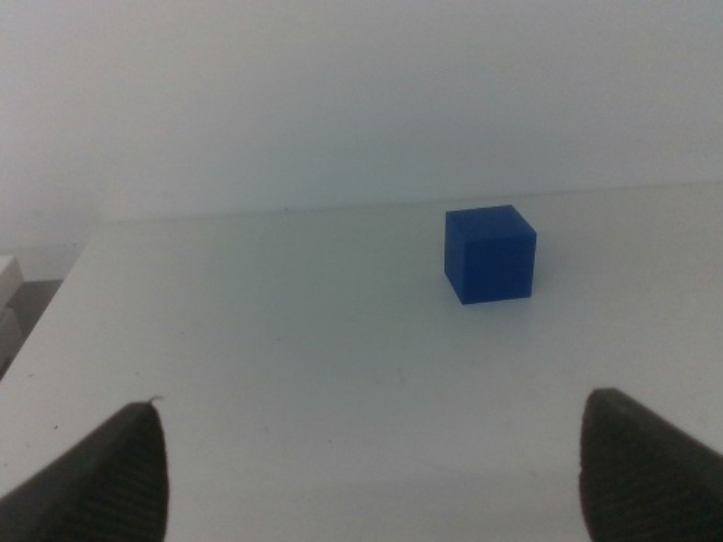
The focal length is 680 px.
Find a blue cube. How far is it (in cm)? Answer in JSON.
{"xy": [490, 235], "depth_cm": 45.4}
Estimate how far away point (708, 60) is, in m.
0.584
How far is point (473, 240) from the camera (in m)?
0.450
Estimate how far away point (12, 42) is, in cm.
54.3
